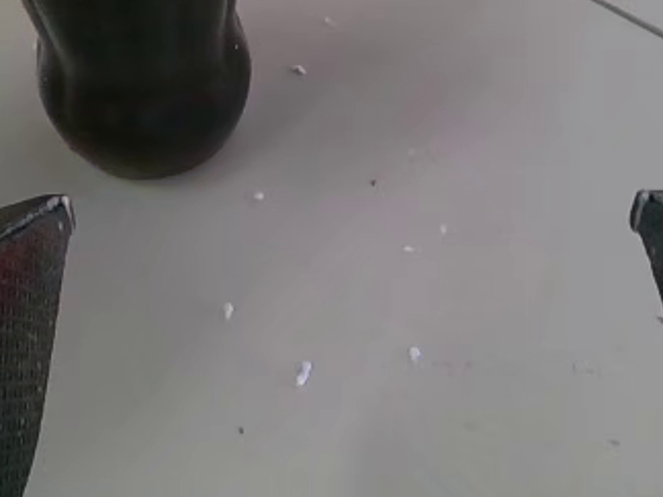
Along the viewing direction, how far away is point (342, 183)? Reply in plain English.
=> About 9.3 in.
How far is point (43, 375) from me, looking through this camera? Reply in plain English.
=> Somewhere near 3.4 in.
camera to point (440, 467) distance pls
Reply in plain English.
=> 7.9 in.
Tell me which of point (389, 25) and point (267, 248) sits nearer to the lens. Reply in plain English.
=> Pretty sure it's point (267, 248).
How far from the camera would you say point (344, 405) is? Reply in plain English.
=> I'd estimate 8.1 in.
